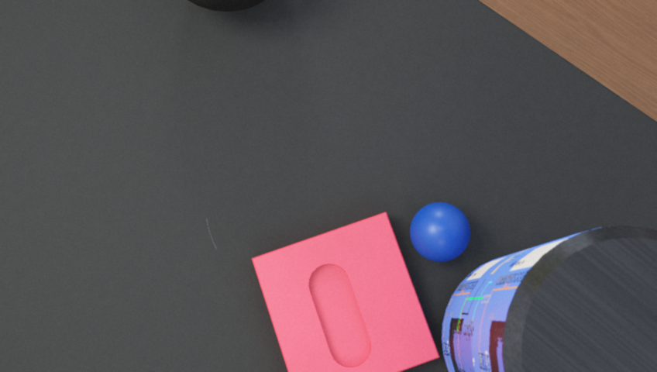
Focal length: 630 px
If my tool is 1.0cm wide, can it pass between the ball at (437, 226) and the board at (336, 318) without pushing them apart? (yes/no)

no

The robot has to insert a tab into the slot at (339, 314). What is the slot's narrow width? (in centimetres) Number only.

1.8

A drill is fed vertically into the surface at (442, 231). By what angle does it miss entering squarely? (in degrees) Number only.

7

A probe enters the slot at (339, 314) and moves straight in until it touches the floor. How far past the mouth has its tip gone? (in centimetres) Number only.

0.3

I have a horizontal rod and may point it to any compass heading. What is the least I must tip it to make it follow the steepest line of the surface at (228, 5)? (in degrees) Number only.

85

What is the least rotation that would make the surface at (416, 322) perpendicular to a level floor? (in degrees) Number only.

90

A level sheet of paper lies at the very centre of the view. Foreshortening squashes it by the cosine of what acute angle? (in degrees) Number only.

11

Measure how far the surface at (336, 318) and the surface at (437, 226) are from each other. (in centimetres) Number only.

5.9

